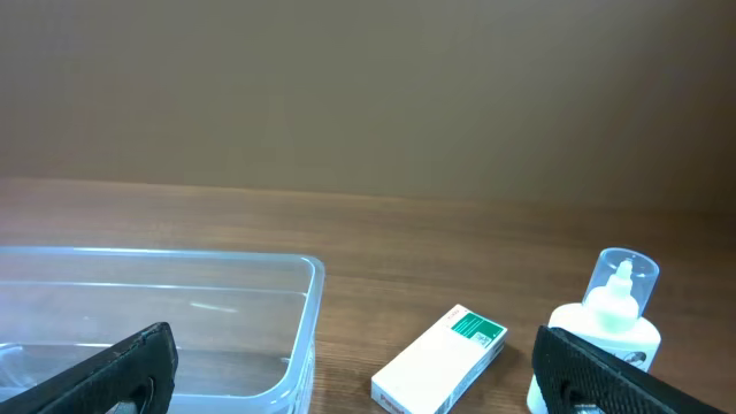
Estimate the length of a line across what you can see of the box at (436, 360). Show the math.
Actual size ≈ 5.2 cm
Opposite edges: (417, 338), (463, 391)
Size in the image = sqrt((463 - 417)^2 + (391 - 338)^2) = 70 px
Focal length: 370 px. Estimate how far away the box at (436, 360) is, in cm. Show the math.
Depth = focal length * actual size / size in the image = 370 * 5.2 / 70 = 27.5 cm
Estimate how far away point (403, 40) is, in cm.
53.1
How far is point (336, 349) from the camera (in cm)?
33.4
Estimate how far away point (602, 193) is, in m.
0.598
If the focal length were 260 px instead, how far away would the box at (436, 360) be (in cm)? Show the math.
Depth = focal length * actual size / size in the image = 260 * 5.2 / 70 = 19.3 cm
